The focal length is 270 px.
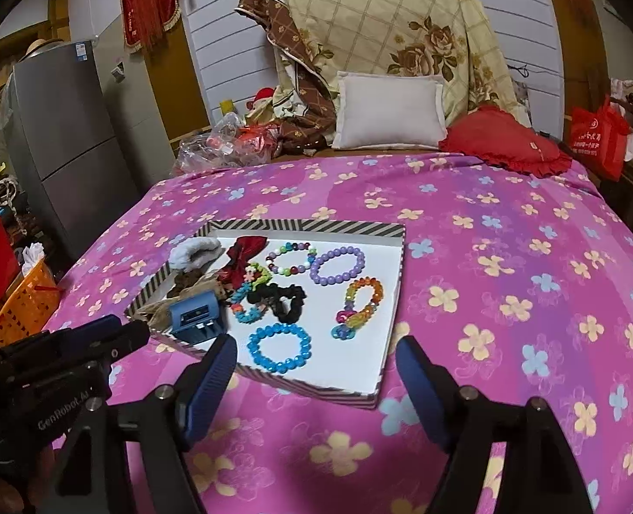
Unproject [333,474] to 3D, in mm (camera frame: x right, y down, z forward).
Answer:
(13, 163, 149)

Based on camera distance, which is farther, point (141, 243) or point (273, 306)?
point (141, 243)

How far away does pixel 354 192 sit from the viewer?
48.7cm

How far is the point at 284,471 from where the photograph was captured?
0.155 meters

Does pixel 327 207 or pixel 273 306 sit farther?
pixel 327 207

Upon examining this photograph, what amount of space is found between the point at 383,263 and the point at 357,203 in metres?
0.179

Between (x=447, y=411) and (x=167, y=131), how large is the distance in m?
1.697

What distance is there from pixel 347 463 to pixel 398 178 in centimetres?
49.5

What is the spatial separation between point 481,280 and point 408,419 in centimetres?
18.8

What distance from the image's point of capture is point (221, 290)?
30.9cm

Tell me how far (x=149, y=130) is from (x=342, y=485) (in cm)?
186.2

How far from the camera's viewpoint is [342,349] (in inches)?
9.47

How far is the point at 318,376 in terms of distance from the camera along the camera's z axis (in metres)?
0.222

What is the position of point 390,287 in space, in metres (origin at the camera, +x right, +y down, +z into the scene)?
(0.084, 0.035, 0.290)

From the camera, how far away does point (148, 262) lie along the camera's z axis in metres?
0.444

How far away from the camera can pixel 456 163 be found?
1.751 ft

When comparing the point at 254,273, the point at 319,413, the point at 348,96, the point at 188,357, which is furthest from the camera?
the point at 348,96

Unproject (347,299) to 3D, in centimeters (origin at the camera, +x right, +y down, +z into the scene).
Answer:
(3.4, 4.7, 28.7)

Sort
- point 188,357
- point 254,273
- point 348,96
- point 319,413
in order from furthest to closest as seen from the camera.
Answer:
point 348,96, point 254,273, point 188,357, point 319,413

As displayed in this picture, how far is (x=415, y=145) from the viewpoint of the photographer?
30.84 inches

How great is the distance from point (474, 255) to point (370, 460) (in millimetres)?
276

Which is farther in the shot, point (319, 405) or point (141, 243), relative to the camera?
point (141, 243)

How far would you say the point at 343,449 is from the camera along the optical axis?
16.5 centimetres
